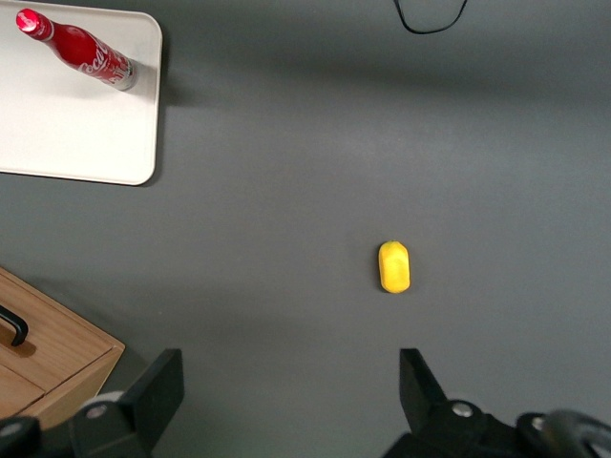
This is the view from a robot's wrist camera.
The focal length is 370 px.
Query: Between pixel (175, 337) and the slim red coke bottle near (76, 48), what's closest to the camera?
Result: The slim red coke bottle near (76, 48) is nearer.
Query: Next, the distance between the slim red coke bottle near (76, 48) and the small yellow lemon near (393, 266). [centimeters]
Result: It comes to 51.4 cm.
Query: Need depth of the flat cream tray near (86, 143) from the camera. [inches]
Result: 23.4 in, roughly.
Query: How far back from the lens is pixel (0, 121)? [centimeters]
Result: I'd say 59.5 cm.
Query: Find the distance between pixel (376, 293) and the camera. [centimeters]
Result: About 61.2 cm from the camera.
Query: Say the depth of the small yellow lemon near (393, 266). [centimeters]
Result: Maybe 56.4 cm.
